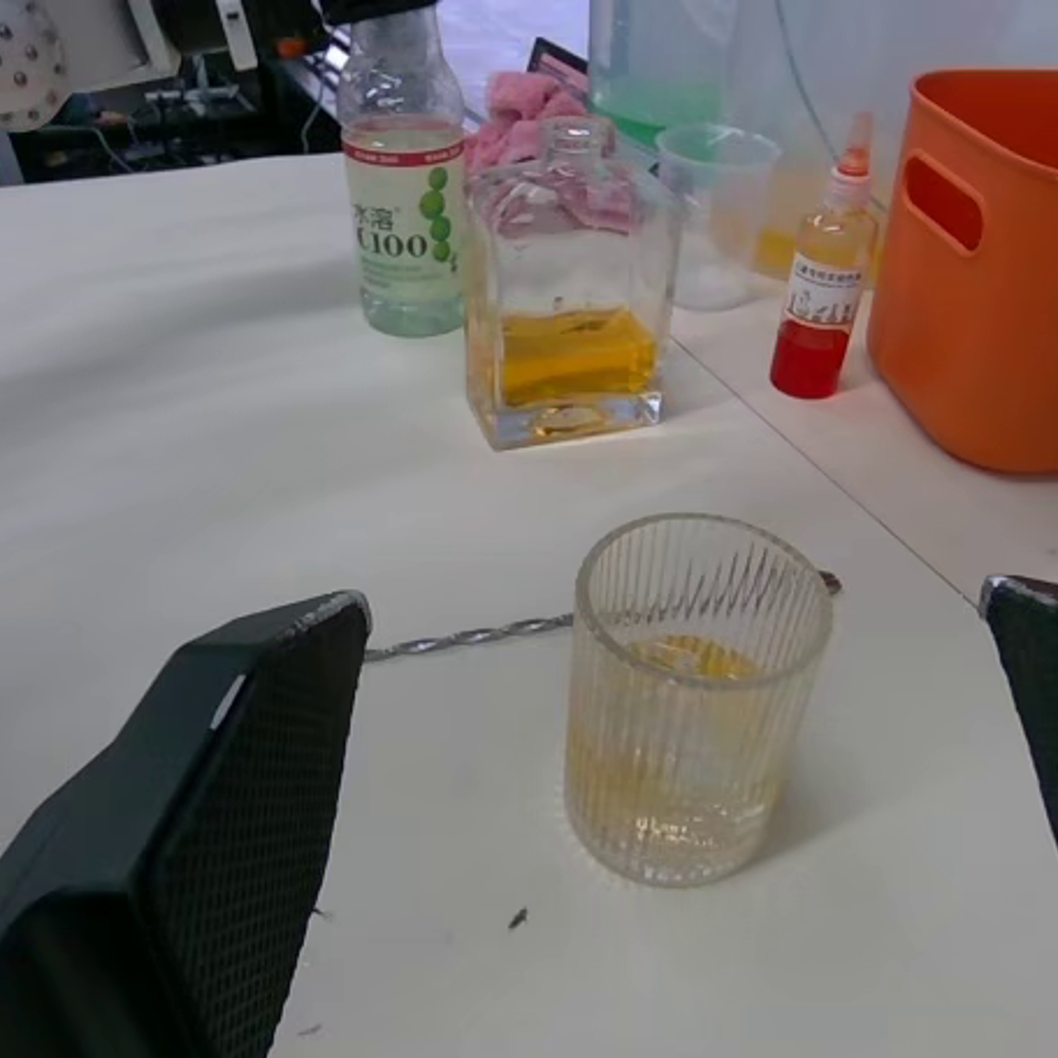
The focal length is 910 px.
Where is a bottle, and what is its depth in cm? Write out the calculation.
Location: (397, 87)
Opposite edges: (346, 168), (462, 168)
Apparent size = 462 - 346 = 116 px
True size ≈ 6.0 cm
Depth = focal length · true size / apparent size = 910 · 6.0 / 116 = 47.1 cm
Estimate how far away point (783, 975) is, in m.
0.262
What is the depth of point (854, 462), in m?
0.462
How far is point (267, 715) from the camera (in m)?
0.072
